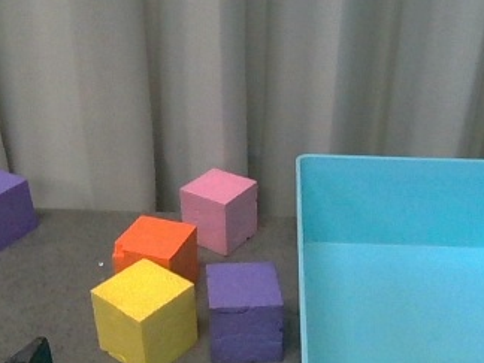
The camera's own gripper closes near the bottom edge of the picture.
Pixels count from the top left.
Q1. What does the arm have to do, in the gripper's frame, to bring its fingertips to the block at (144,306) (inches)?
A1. 3.1 left, 8.3 down, 11.1 forward

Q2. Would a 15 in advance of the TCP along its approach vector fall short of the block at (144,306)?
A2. no

